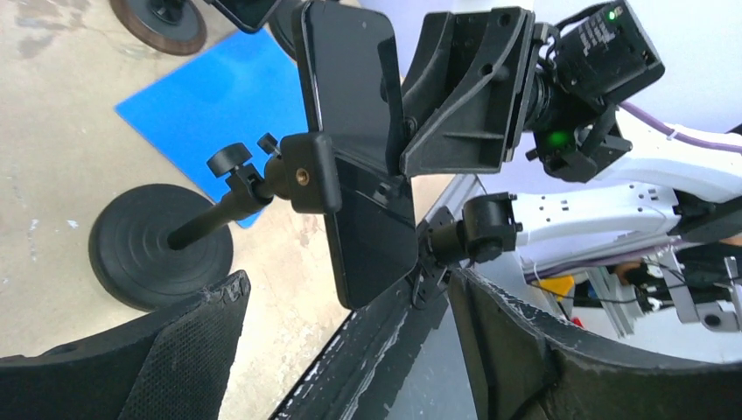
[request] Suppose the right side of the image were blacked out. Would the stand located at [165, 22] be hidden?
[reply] no
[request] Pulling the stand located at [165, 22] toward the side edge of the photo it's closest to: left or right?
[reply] left
